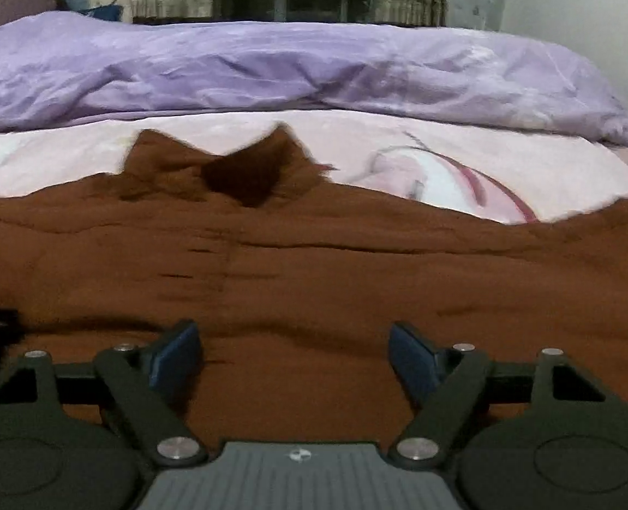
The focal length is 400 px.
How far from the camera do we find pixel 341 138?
45.7 centimetres

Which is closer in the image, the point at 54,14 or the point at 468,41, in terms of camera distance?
the point at 468,41

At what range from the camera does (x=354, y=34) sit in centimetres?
68.9

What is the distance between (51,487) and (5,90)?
2.401 feet

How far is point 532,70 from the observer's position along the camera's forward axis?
26.13 inches

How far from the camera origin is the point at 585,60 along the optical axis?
0.735 metres

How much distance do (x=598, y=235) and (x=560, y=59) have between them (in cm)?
73.7

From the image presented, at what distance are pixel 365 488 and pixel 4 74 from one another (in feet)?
3.083

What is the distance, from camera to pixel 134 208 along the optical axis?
0.743 feet

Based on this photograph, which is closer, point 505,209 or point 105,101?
point 505,209

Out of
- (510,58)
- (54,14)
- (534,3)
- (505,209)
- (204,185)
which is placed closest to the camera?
(204,185)

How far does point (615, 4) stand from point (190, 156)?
65.60 inches

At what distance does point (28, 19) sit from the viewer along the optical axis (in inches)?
44.46

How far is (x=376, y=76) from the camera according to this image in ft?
1.731

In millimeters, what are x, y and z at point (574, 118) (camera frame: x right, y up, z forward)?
(411, 206, 515)

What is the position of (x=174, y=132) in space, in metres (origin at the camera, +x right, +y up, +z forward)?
(-0.168, 0.147, 0.457)

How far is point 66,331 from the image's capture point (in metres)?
0.153

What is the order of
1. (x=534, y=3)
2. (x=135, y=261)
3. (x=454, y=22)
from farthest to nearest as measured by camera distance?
1. (x=454, y=22)
2. (x=534, y=3)
3. (x=135, y=261)

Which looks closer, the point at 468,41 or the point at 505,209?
the point at 505,209

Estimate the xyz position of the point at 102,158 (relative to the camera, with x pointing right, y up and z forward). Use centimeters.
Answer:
(-23.3, 10.5, 39.8)

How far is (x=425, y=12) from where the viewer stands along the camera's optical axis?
2104mm

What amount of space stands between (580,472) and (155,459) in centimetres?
6.5

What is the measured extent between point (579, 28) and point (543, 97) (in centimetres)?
127.4
